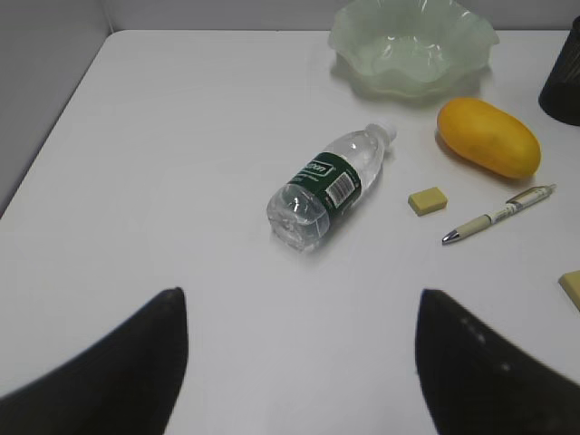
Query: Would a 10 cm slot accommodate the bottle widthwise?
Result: yep
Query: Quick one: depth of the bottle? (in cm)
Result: 40
